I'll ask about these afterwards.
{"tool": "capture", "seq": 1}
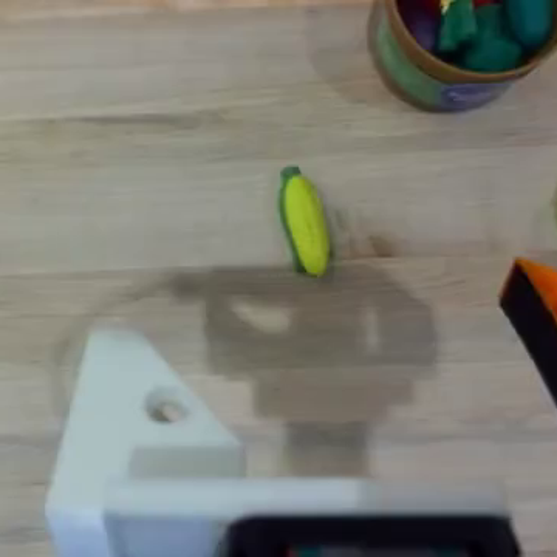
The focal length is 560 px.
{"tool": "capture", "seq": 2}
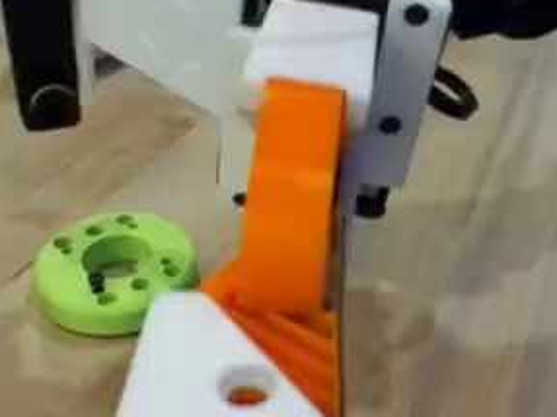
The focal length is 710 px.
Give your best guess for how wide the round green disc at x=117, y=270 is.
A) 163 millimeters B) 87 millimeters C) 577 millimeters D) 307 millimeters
B
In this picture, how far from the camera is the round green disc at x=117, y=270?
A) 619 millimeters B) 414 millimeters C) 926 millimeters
B
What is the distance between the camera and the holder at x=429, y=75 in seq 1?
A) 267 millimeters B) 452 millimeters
B
